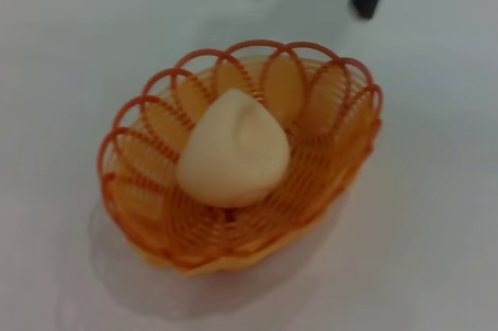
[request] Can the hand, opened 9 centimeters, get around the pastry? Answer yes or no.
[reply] yes
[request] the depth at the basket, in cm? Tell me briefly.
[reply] The range from the camera to the basket is 30.4 centimeters.
